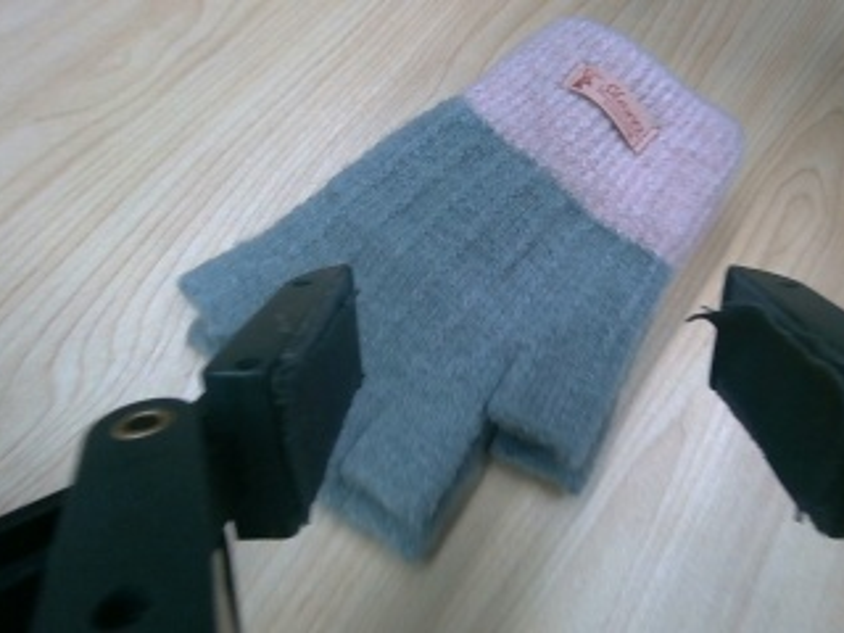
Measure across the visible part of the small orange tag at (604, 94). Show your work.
Actual span ≈ 3.0 cm
Opposite edges: (575, 67), (650, 138)
Apparent span = √((650 − 575)² + (138 − 67)²) = 103 px
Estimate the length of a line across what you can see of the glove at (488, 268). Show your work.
Actual span ≈ 10.7 cm
Opposite edges: (395, 133), (602, 435)
Apparent span = √((602 − 395)² + (435 − 133)²) = 366 px
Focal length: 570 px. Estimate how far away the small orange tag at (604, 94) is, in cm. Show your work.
Distance from the camera = focal length × actual span / apparent span = 570 × 3.0 / 103 = 16.6 cm
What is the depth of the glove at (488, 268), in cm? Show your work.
Distance from the camera = focal length × actual span / apparent span = 570 × 10.7 / 366 = 16.7 cm
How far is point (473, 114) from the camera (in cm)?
17.1
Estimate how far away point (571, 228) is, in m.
0.164
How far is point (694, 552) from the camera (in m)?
0.161
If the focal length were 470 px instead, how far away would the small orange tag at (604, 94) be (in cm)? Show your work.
Distance from the camera = focal length × actual span / apparent span = 470 × 3.0 / 103 = 13.7 cm
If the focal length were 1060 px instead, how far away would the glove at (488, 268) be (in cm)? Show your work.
Distance from the camera = focal length × actual span / apparent span = 1060 × 10.7 / 366 = 31.0 cm
